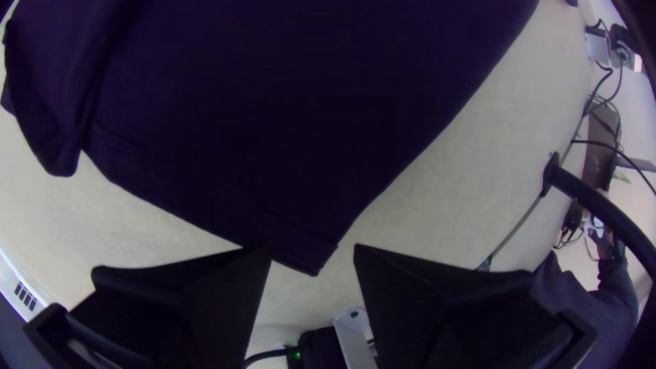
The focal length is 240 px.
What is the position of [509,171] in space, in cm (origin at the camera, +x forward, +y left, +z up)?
(16.4, -18.7, 1.7)

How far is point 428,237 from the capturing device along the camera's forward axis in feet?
0.564

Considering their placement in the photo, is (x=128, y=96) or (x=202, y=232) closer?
(x=128, y=96)

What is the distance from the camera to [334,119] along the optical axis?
0.385 ft

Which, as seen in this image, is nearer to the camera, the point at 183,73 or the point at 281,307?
the point at 183,73

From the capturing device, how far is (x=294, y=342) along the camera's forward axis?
20.7cm

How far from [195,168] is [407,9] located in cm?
14.8

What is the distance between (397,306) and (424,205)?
108 mm

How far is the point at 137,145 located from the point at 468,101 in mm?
207

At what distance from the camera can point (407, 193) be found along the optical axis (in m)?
0.147

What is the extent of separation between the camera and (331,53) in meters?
0.103

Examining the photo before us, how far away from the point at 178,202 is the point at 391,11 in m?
0.159

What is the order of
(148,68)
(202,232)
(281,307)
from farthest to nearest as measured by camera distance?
(281,307), (202,232), (148,68)

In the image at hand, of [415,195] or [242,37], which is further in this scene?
[415,195]

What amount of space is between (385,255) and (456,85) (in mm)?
115

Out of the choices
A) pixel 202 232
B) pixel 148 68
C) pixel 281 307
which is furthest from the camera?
pixel 281 307

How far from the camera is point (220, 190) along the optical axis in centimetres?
12.3

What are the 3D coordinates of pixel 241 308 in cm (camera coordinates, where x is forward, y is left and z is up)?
(7.8, 2.6, -4.5)

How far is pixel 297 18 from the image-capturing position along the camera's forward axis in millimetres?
92

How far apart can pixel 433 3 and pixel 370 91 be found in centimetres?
7.6

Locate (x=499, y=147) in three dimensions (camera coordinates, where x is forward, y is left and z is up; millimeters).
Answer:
(149, -158, 35)

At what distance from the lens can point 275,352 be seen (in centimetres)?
19.4

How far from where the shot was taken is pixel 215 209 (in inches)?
4.96
